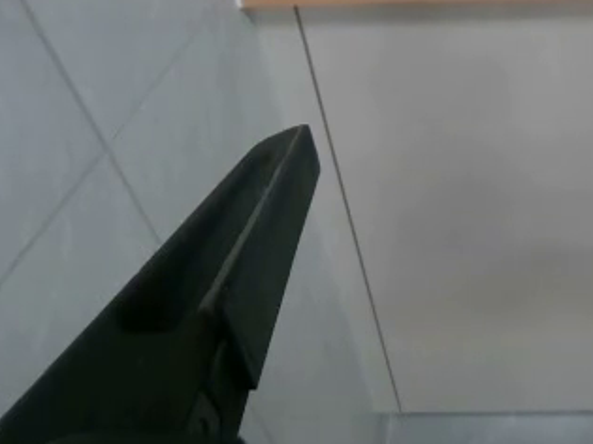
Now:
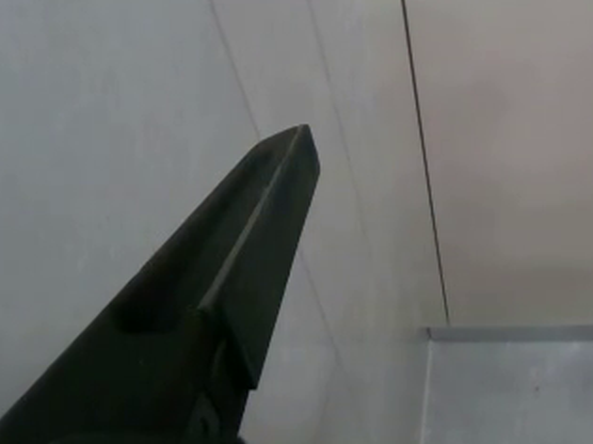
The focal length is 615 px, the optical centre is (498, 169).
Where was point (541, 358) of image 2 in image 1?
[481, 430]
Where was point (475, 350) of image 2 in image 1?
[427, 423]
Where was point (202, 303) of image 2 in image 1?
on the gripper
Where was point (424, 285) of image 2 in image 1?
[378, 383]
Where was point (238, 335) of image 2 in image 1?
on the gripper
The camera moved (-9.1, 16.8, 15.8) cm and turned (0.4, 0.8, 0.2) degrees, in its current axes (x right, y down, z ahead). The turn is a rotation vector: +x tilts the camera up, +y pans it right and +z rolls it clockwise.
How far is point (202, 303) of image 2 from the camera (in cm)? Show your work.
In image 1: it moves with the camera, so can't triangulate
Estimated depth ≈ 8.4 cm
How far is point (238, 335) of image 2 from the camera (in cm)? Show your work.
In image 1: it moves with the camera, so can't triangulate
Estimated depth ≈ 9.0 cm
